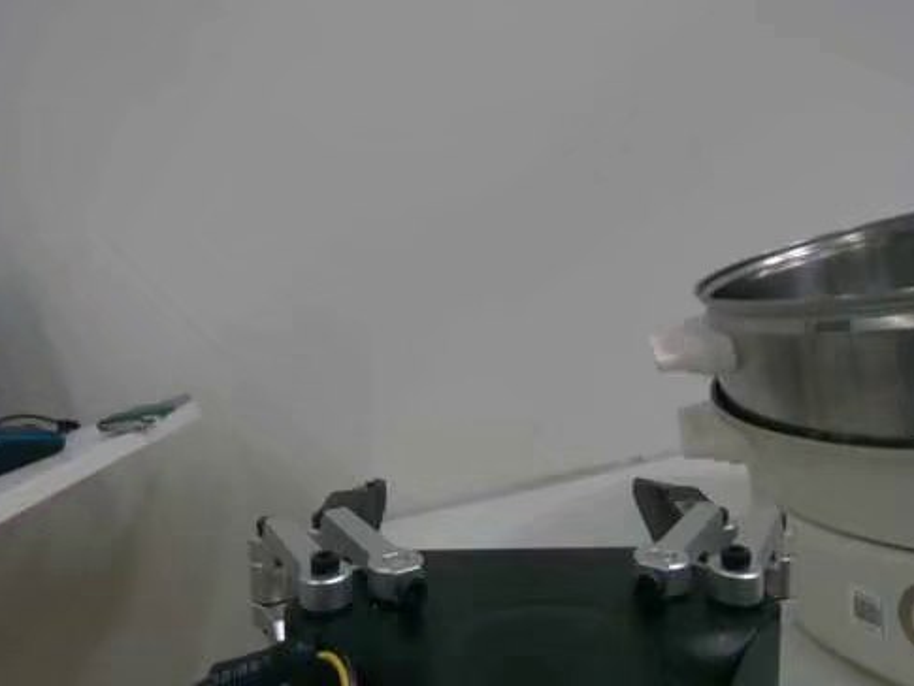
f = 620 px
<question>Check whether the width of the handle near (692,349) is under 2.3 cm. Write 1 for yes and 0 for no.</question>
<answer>0</answer>
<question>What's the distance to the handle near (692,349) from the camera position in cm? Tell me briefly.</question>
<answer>38 cm or so.</answer>
